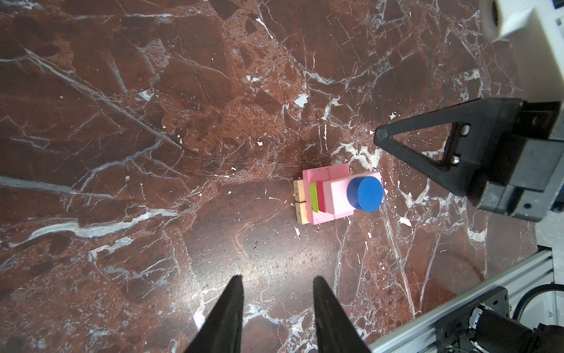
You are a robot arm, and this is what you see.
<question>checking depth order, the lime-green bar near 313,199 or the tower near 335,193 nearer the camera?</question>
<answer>The tower is closer.</answer>
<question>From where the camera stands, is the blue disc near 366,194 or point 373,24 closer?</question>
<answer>It looks like the blue disc near 366,194 is nearer.</answer>
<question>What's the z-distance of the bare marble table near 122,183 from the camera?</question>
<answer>Estimated at 7.6in.</answer>
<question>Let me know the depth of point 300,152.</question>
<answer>About 10.1in.</answer>
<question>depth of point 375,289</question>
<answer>11.7in.</answer>
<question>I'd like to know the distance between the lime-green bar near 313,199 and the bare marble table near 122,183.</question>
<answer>Just about 7.6in.</answer>
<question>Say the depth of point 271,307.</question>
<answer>Roughly 9.5in from the viewpoint.</answer>
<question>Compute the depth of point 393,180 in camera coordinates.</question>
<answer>Roughly 12.2in.</answer>
